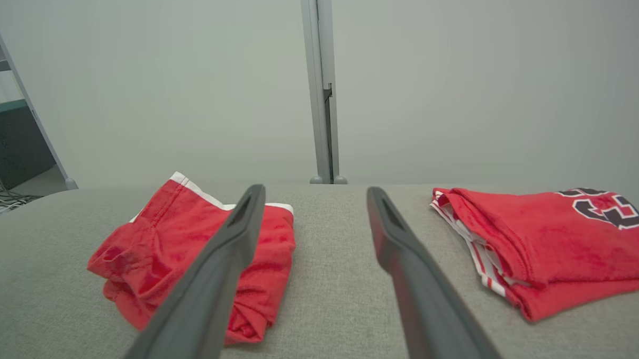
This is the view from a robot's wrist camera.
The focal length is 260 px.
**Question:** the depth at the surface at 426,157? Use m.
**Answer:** 0.696 meters

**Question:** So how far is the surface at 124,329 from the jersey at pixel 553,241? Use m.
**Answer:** 0.405 meters

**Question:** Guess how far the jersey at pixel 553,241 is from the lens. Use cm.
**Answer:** 24.1 centimeters

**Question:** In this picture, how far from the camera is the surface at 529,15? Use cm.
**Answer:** 52.2 centimeters

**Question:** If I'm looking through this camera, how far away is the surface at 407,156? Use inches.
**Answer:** 27.8 inches

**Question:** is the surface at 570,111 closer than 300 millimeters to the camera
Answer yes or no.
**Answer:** No

